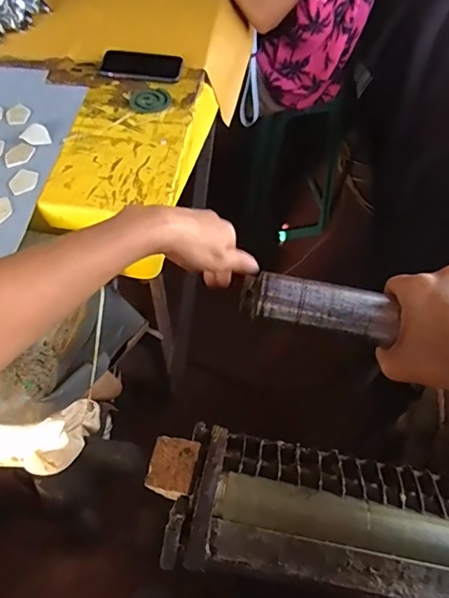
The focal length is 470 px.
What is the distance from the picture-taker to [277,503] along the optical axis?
1.042ft

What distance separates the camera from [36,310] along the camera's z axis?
31.1 centimetres

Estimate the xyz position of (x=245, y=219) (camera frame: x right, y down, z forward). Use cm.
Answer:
(7.3, -27.5, 167.6)

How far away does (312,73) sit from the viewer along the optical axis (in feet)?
4.434

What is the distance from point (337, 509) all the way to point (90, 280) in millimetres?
238

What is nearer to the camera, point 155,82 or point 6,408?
point 6,408

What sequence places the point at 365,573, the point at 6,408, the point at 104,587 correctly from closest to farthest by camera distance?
the point at 365,573, the point at 6,408, the point at 104,587

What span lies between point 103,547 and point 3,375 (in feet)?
2.762

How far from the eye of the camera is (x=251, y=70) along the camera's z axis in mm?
1348

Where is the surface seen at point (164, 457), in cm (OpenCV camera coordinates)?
(-4.7, 12.5, 36.1)

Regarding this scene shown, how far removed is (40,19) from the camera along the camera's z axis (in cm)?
105.9

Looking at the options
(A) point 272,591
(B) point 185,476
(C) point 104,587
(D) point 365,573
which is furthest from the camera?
(A) point 272,591

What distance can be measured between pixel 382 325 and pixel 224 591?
3.942 ft

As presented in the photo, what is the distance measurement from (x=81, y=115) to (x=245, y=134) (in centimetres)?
71.6

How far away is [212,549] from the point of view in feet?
1.007

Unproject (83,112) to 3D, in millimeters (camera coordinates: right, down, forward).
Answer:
(-250, -327, 857)

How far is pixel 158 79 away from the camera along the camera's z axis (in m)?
0.931

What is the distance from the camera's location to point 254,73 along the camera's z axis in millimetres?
1355

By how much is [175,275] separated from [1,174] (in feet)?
1.674

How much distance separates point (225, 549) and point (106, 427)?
540mm

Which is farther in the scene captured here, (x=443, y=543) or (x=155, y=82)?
(x=155, y=82)

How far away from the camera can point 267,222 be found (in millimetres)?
1775

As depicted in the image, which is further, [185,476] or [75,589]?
[75,589]
